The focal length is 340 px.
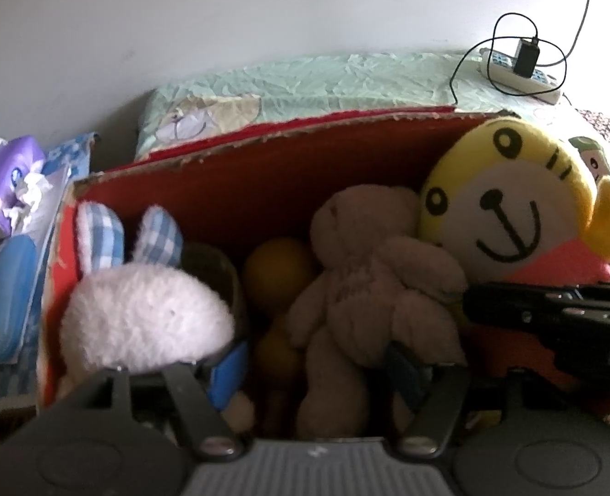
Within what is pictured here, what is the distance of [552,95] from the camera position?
0.467 metres

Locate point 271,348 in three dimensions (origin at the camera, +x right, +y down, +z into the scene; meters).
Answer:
(-0.020, 0.058, 0.194)

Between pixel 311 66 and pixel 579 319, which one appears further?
pixel 311 66

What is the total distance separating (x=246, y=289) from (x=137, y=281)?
0.328ft

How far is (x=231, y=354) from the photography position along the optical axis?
126mm

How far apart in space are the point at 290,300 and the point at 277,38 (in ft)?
1.602

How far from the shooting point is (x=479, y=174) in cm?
15.9

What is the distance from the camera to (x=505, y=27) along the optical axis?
531 millimetres

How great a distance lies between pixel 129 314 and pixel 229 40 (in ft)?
1.737

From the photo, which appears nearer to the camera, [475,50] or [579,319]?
[579,319]

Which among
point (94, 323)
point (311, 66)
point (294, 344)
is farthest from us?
point (311, 66)

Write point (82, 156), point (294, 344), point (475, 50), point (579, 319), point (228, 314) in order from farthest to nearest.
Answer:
1. point (475, 50)
2. point (82, 156)
3. point (294, 344)
4. point (228, 314)
5. point (579, 319)

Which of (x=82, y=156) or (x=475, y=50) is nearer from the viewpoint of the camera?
(x=82, y=156)

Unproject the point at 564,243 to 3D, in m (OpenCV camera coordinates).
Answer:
(0.126, -0.003, 0.131)

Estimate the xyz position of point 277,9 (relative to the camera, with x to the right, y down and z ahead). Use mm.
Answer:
(-50, -390, 458)

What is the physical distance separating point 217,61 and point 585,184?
55.6 centimetres

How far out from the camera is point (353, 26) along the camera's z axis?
0.509 metres

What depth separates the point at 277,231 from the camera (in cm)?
22.6

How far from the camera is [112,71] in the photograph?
454 mm

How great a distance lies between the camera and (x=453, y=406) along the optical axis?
0.070 meters

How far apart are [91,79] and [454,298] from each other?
0.618m

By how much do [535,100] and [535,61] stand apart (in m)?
0.079

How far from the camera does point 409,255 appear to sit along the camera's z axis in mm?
163
